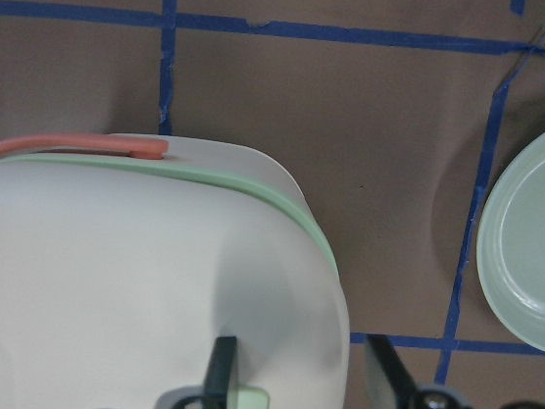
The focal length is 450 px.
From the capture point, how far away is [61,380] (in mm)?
178

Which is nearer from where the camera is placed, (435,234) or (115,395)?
(115,395)

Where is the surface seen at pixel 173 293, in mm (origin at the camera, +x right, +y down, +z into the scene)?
(-37, 33, 169)

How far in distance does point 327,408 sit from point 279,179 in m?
0.14

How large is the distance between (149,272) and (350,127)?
0.699 feet

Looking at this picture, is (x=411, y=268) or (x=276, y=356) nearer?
(x=276, y=356)

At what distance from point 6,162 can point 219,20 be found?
0.19 m

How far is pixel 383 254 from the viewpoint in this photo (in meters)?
0.36

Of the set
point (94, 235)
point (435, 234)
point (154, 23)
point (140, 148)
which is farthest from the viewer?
point (435, 234)

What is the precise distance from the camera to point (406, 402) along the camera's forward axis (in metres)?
0.12

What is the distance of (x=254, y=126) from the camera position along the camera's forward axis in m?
0.34

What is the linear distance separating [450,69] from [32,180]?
0.924 feet

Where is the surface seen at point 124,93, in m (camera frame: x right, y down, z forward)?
(-0.107, -0.081, 0.327)

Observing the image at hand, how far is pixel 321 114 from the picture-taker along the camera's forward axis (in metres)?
0.33

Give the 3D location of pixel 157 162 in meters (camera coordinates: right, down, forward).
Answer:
(-0.049, -0.018, 0.193)

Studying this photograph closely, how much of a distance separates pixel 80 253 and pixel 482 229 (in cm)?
28.0

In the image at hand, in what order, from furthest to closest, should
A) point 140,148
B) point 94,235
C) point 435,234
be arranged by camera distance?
point 435,234 → point 140,148 → point 94,235

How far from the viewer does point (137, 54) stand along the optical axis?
320 mm

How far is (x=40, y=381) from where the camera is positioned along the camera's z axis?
0.584 ft

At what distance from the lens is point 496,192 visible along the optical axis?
32.9 centimetres

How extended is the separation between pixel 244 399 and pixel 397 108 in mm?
240

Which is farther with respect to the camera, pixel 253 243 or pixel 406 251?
pixel 406 251

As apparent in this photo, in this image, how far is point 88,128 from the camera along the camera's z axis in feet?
1.09
